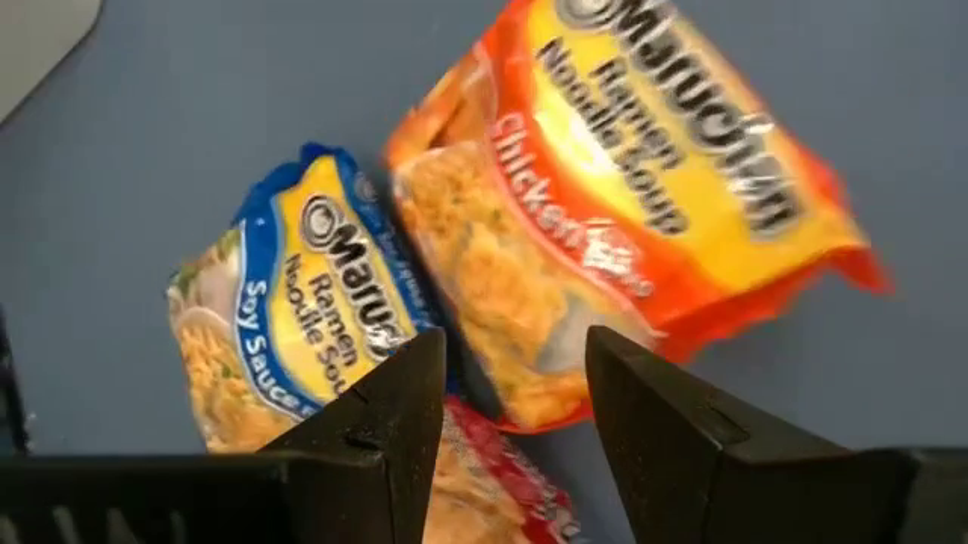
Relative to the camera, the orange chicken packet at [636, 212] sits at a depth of 5 inches.
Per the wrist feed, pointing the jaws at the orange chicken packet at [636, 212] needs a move up.
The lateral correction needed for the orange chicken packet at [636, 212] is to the right.
